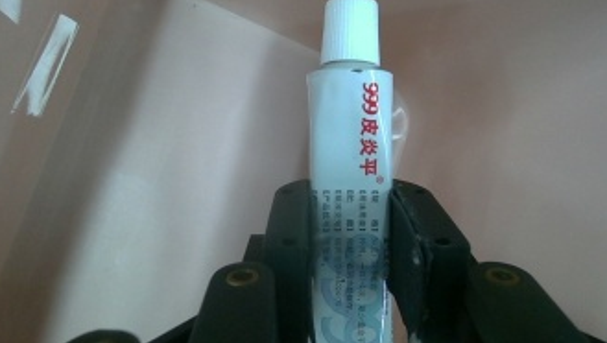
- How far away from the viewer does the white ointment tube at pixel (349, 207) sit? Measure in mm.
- 98 mm.
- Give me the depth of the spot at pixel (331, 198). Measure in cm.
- 9.9 cm.
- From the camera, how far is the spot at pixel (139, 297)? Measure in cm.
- 16.4 cm.
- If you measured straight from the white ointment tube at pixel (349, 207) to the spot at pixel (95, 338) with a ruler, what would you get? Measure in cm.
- 6.0 cm.
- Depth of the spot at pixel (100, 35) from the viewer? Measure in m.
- 0.160 m.
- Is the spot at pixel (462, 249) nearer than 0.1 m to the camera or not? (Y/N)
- Y.
